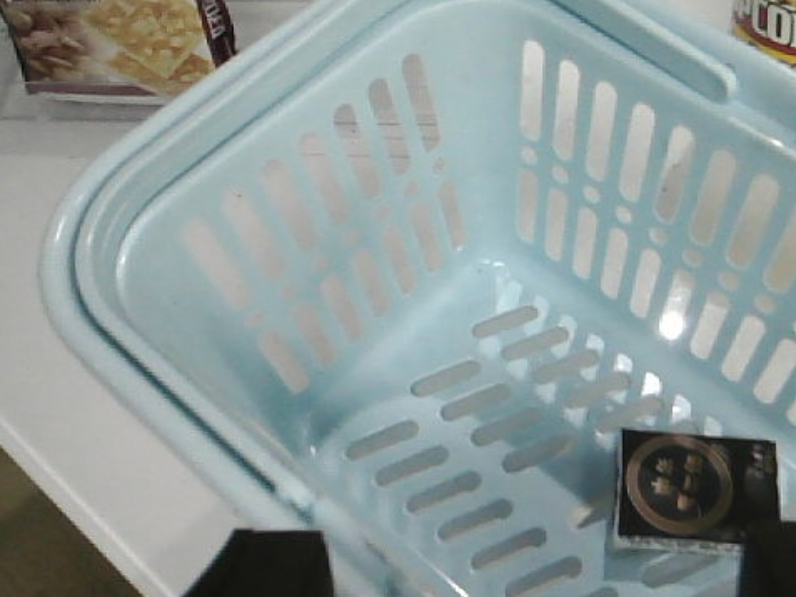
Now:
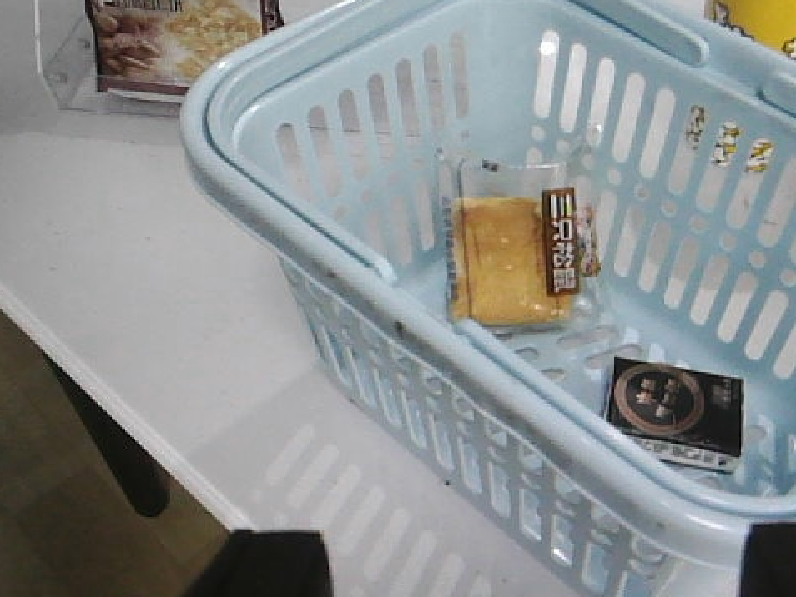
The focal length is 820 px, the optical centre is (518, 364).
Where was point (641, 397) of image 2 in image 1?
[658, 486]
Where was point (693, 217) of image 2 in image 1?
[722, 272]
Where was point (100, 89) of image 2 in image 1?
[31, 92]
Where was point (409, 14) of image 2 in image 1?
[344, 48]
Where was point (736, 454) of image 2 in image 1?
hidden
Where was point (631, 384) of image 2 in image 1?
[645, 468]
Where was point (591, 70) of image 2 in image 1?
[587, 94]
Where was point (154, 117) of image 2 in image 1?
[94, 121]
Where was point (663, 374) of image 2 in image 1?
[682, 449]
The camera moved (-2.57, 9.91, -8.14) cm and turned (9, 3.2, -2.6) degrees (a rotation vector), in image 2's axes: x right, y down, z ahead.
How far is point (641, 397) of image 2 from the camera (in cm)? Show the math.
Same point in image 1: (658, 486)
Lens distortion: small
Without the rotation = (658, 486) rotated by (-9, -3.2, 2.6) degrees = (607, 626)
Disparity in y = 626 - 397 = 229 px
Pixels from centre = 626 - 364 = 262 px
Depth = (focal length * move down - pixels from centre * move ahead) / disparity = (820 * 9.91 - 262 * (-8.14)) / 229 = (8126.2 - (-2132.68)) / 229 = 10258.88 / 229 = 44.8 cm
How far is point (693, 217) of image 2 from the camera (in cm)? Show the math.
Same point in image 1: (722, 272)
Lens distortion: small
Without the rotation = (722, 272) rotated by (-9, -3.2, 2.6) degrees = (674, 410)
Disparity in y = 410 - 217 = 193 px
Pixels from centre = 410 - 364 = 46 px
Depth = (focal length * move down - pixels from centre * move ahead) / disparity = (820 * 9.91 - 46 * (-8.14)) / 193 = (8126.2 - (-374.44)) / 193 = 8500.64 / 193 = 44.0 cm
